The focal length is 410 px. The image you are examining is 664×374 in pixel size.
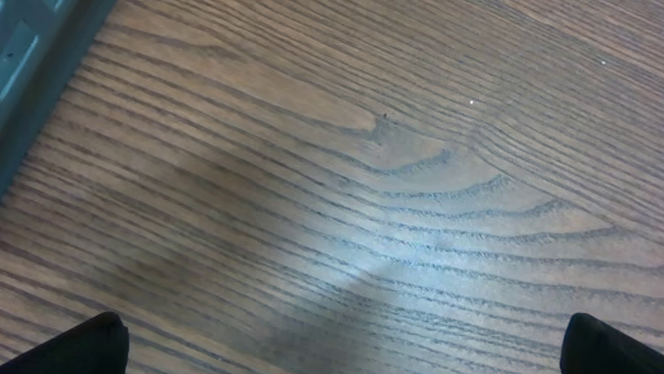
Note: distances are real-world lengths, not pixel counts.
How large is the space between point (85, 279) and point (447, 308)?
0.158 metres

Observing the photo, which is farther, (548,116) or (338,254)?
(548,116)

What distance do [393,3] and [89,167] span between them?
0.167m

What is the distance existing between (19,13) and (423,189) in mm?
166

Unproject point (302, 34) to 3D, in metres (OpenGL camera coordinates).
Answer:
(-0.015, 0.075, -0.205)

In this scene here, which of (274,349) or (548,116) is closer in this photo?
(274,349)

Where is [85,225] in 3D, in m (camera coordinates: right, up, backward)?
(-0.106, -0.016, -0.177)

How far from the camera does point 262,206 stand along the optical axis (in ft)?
0.614

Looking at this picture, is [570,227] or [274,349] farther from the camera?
[570,227]

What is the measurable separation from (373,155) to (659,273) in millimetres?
157

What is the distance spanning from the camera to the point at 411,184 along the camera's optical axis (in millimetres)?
196

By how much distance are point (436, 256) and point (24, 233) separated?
0.589ft

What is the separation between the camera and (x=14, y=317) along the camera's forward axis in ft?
0.550

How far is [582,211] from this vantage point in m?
0.204

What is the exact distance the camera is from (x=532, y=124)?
20.9 cm

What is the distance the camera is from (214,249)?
181 millimetres

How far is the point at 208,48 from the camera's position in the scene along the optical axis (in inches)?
7.79

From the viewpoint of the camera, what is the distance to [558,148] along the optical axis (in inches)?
8.20

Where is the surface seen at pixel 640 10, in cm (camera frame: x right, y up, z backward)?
(17.6, 10.0, -23.0)

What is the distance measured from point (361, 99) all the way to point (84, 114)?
12.7cm

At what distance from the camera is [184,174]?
0.609 feet
